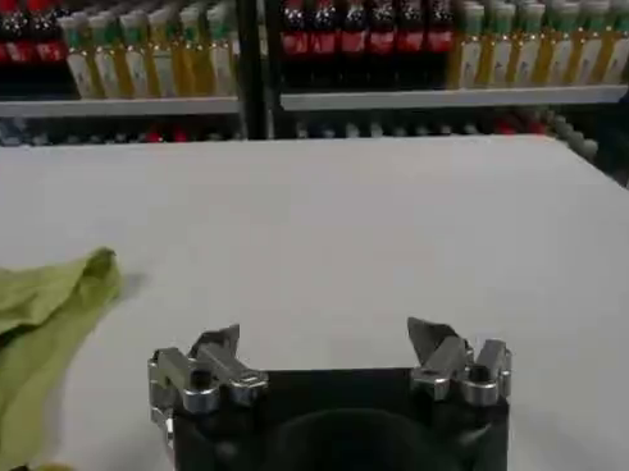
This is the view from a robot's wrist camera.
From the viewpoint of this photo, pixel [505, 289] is 35.0 cm away.
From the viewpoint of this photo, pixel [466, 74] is 108.9 cm away.
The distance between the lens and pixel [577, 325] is 31.3 cm.
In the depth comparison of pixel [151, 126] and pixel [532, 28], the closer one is pixel [532, 28].
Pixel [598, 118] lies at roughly 123.2 cm from the camera.
